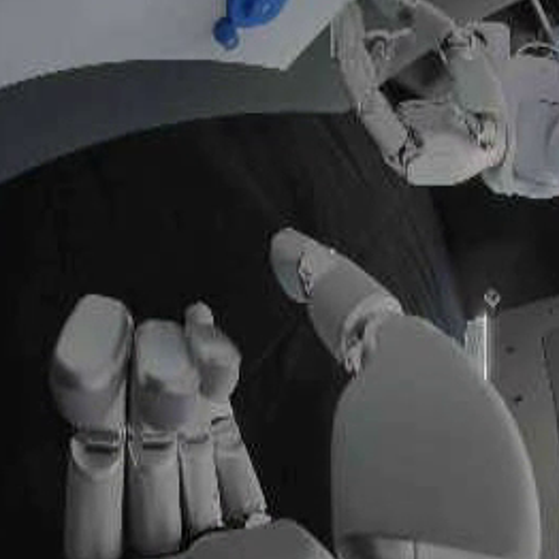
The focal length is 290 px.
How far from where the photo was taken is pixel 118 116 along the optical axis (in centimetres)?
25.9

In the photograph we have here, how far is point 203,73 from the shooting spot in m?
0.297

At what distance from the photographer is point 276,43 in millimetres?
318

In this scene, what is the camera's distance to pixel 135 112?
0.899ft

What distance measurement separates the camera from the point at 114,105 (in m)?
0.241

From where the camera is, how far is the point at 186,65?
263mm

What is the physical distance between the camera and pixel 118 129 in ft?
0.915

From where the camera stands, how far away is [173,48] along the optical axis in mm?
228
